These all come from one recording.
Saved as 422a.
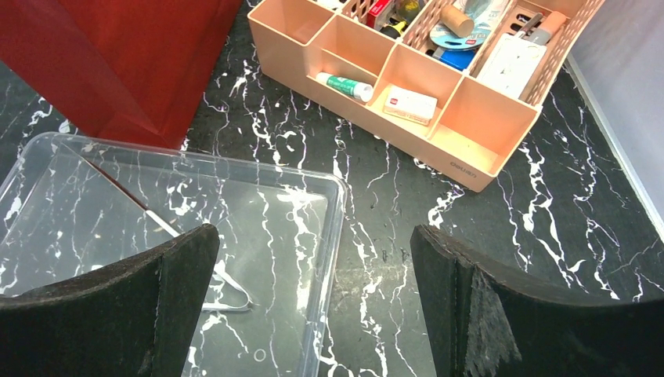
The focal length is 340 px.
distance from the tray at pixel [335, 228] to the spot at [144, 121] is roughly 9 inches
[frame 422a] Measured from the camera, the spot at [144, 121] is 14 inches away.
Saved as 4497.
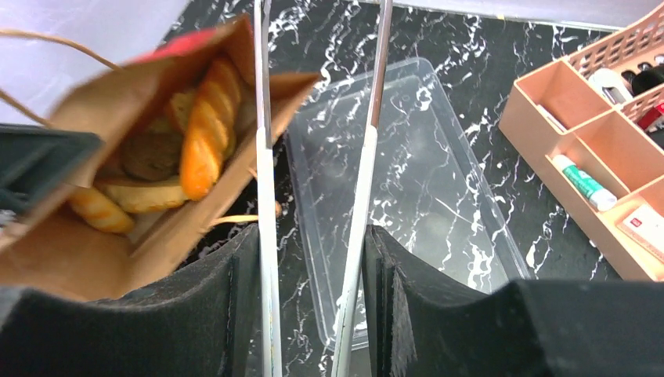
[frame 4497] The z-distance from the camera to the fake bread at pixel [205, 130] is 14 inches.
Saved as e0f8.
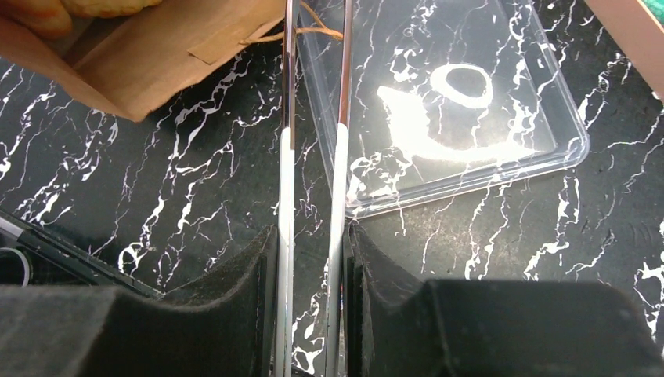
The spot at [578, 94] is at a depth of 13 inches.
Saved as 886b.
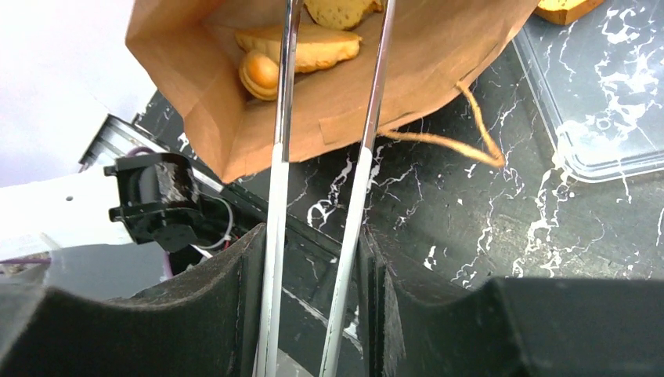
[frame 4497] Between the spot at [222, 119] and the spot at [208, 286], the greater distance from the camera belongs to the spot at [222, 119].
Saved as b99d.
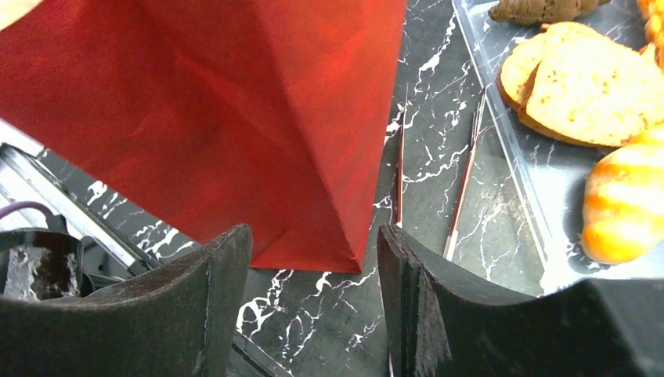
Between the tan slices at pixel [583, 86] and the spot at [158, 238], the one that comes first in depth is the tan slices at pixel [583, 86].
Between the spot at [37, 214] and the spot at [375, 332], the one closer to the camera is the spot at [375, 332].
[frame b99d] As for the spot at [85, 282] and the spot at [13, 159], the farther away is the spot at [13, 159].
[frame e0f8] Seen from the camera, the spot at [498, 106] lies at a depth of 14 inches.
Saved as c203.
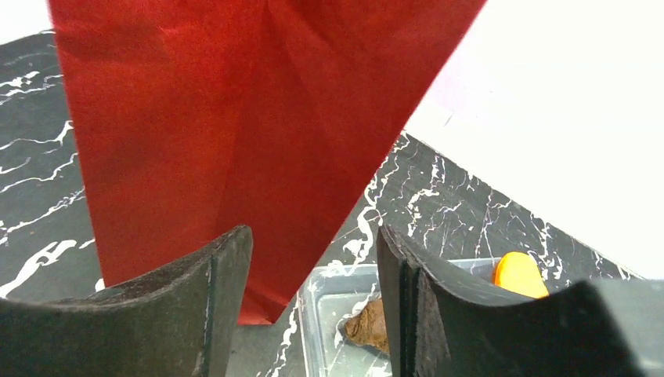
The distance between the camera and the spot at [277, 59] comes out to 4 inches.
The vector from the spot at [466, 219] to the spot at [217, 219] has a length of 12 inches.
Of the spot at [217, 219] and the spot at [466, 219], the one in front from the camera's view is the spot at [217, 219].
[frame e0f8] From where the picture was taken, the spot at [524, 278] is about 12 inches away.
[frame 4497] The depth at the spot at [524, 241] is 16 inches.
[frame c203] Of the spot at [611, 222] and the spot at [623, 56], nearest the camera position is the spot at [623, 56].
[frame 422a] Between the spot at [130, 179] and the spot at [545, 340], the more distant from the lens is the spot at [130, 179].
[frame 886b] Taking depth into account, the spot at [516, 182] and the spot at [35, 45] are 25 inches apart.
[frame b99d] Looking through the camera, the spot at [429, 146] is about 13 inches away.
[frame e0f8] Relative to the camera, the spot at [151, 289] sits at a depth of 14 inches.
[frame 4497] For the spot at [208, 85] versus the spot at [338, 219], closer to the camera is the spot at [208, 85].
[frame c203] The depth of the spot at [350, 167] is 5 inches.
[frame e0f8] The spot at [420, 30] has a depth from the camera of 15 inches.
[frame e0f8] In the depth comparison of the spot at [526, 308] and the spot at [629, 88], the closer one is the spot at [526, 308].
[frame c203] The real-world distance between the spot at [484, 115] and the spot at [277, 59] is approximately 15 inches.
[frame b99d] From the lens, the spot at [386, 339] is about 11 inches away.
